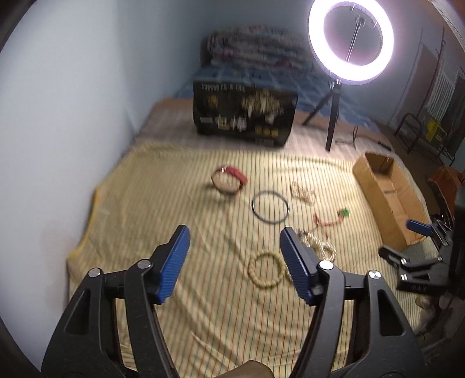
Q1. Select true or false: the black snack bag at (230, 109) would be the longer one if set beside the red watch.
A: false B: true
A1. B

Q2. Which of the red watch or the black snack bag at (230, 109) would be the wrong answer to 'which is smaller in real life?'
A: the red watch B: the black snack bag
A2. B

